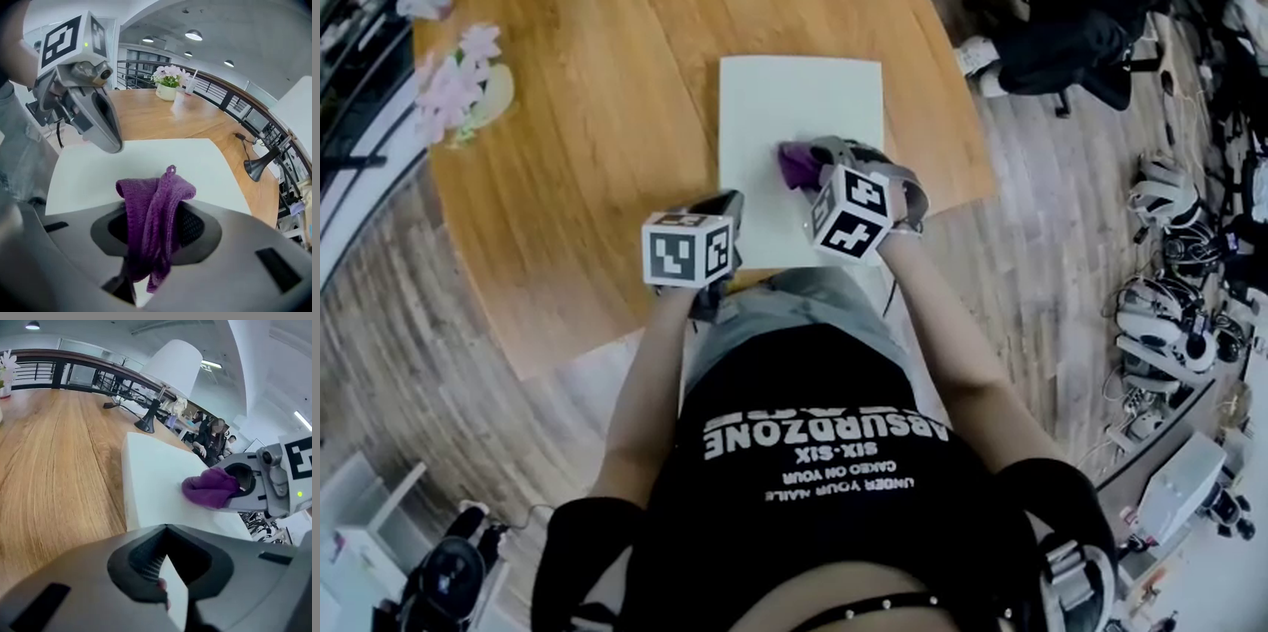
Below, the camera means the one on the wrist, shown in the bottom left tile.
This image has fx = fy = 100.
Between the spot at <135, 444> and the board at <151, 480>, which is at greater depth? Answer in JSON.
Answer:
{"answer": "spot at <135, 444>"}
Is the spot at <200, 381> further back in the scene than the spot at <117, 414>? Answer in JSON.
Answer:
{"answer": true}
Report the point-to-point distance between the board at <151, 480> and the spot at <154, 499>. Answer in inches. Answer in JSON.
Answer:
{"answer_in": 1.2}
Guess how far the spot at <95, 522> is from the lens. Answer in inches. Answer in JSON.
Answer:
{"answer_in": 5.2}
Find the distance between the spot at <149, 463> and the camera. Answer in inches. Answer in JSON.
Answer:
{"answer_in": 7.0}
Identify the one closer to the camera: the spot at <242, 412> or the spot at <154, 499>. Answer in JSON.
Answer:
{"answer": "spot at <154, 499>"}
